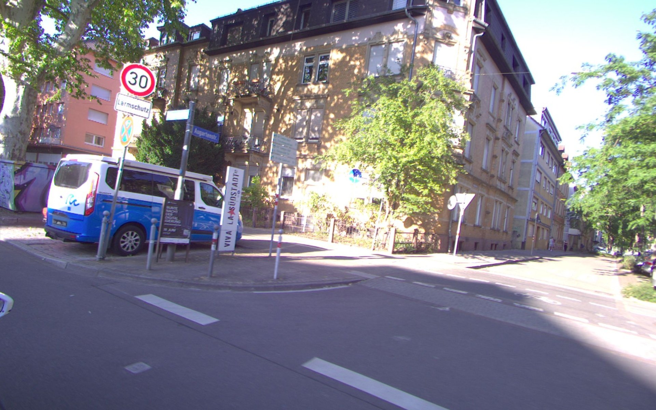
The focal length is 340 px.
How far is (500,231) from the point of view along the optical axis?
25482mm

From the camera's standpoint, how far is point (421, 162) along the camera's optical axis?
1428cm

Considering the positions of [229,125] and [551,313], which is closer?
[551,313]

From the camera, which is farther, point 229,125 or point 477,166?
point 229,125

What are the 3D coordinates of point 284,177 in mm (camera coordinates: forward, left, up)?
(21625, 2859, 2297)

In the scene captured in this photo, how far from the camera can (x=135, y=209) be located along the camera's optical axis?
24.7ft

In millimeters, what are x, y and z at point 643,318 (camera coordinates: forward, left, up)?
(7394, -6882, -2209)

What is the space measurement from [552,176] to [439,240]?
33.8m

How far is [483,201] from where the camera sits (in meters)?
22.3

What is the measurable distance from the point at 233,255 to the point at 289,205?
12.7 metres

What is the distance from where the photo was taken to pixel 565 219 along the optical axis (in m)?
61.6

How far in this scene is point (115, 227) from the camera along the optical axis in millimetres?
7183

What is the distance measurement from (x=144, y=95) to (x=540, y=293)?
1029 cm

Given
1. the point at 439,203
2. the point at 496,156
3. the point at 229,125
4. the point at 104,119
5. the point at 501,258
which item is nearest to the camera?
the point at 439,203

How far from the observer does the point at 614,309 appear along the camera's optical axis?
8034mm

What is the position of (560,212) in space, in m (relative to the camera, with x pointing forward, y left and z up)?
(51.63, -35.39, 0.33)

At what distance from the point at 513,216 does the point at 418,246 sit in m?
17.0

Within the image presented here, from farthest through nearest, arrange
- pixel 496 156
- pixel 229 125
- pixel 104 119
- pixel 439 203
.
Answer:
pixel 104 119, pixel 229 125, pixel 496 156, pixel 439 203

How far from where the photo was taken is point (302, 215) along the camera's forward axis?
57.0 feet

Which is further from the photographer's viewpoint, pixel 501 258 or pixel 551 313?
pixel 501 258

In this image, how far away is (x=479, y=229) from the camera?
2216 cm

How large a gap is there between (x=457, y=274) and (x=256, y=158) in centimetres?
1526

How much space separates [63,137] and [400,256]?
4279 centimetres
